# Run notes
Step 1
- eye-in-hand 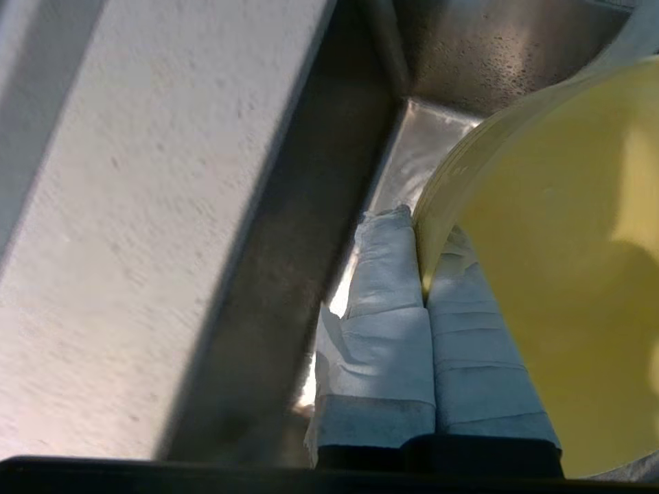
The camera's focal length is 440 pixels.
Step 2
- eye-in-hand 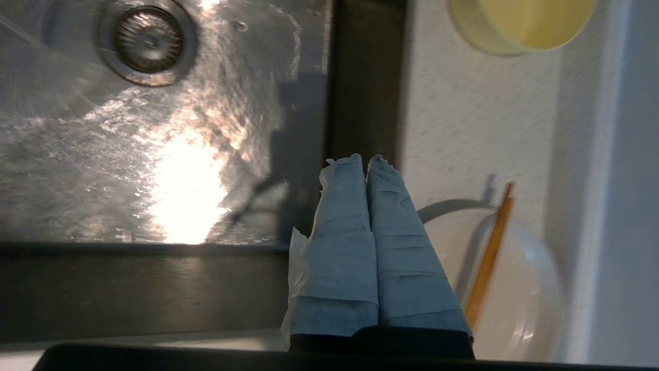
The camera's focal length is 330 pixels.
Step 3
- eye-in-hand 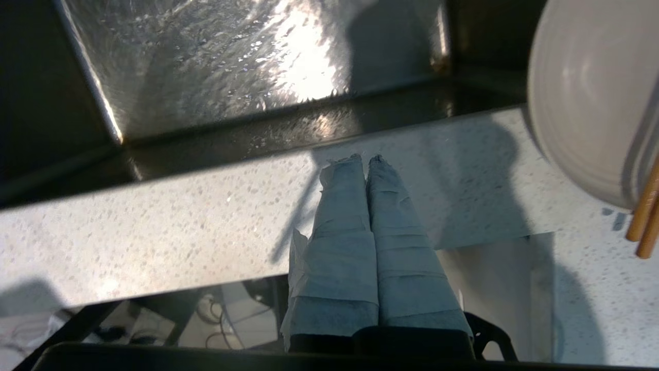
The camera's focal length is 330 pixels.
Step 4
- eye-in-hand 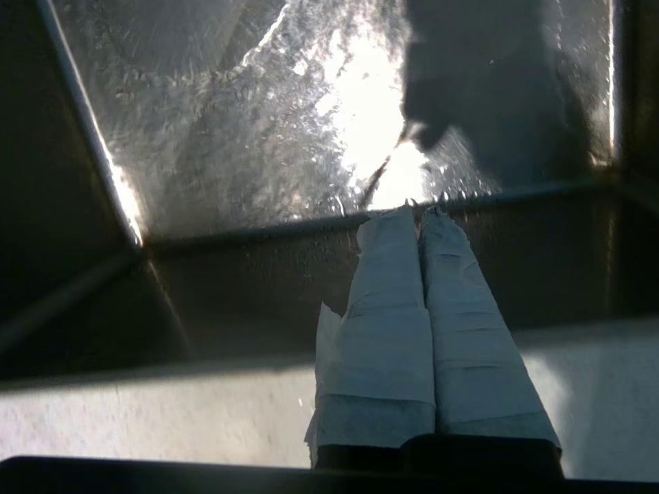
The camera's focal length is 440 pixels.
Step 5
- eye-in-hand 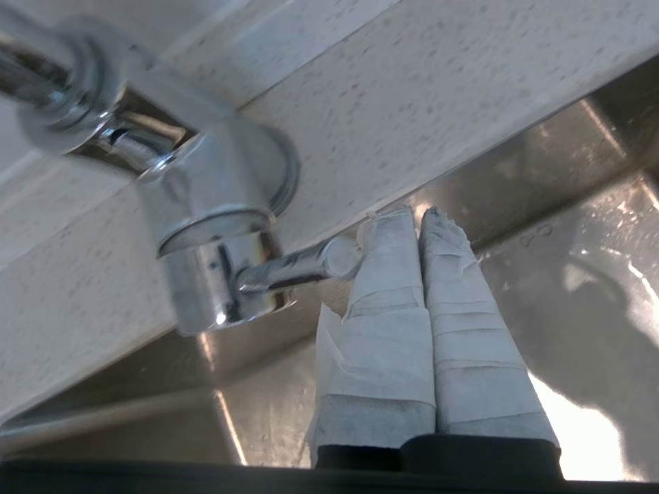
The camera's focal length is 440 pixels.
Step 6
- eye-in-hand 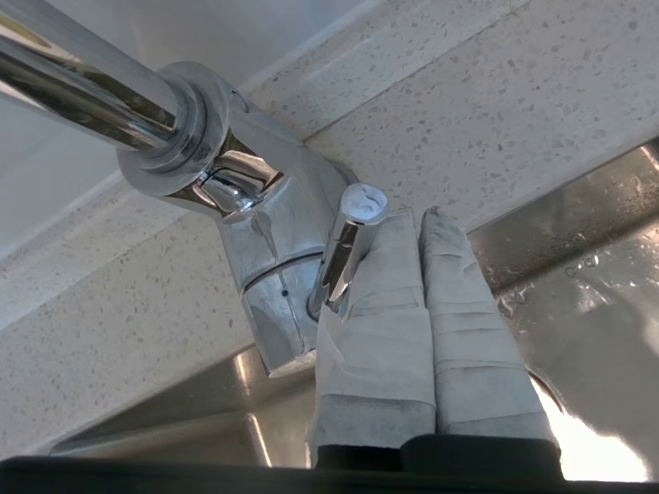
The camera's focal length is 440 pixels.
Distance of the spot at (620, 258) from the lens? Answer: 14.9 inches.
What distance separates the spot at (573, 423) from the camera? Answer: 14.7 inches.
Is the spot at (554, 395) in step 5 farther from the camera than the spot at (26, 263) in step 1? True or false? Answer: True.
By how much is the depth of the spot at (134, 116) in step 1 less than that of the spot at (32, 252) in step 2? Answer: 4.0 inches.
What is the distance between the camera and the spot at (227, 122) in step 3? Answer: 18.0 inches.
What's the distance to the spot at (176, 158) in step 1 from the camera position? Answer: 11.5 inches.
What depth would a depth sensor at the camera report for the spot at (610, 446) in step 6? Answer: 14.0 inches.
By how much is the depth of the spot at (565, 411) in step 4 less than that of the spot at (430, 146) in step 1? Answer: 10.7 inches.
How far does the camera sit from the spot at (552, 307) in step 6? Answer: 15.7 inches.
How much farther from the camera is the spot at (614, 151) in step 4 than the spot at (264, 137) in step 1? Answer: 2.7 inches.
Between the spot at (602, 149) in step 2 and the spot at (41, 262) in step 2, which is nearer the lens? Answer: The spot at (602, 149) in step 2.
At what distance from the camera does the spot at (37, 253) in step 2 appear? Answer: 15.9 inches.
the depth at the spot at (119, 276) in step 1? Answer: 11.6 inches.
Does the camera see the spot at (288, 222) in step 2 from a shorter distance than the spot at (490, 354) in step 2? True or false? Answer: False.
